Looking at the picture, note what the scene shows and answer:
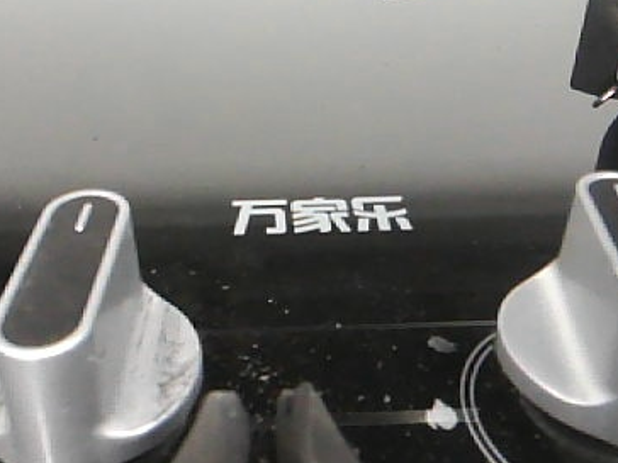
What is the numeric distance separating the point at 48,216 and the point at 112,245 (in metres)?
0.02

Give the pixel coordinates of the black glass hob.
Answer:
(230, 63)

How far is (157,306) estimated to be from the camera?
0.552ft

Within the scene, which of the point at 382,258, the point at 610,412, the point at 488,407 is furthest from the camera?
the point at 382,258

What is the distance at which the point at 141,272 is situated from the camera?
8.33 inches

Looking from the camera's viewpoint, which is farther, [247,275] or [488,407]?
[247,275]

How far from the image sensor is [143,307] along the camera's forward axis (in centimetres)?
16.5

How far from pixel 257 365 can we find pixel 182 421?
0.03 meters

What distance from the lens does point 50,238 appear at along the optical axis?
15.0cm

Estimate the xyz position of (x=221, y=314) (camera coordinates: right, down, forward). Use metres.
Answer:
(-0.021, 0.020, 0.199)

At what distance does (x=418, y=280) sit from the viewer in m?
0.21

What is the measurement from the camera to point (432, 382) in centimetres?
18.1

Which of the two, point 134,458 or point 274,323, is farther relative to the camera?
point 274,323

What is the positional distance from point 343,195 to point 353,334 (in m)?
0.06

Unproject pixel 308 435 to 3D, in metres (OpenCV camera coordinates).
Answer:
(0.000, 0.022, 0.093)

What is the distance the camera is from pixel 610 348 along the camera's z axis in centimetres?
14.5

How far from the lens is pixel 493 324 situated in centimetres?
19.6

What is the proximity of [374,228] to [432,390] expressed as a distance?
0.06m
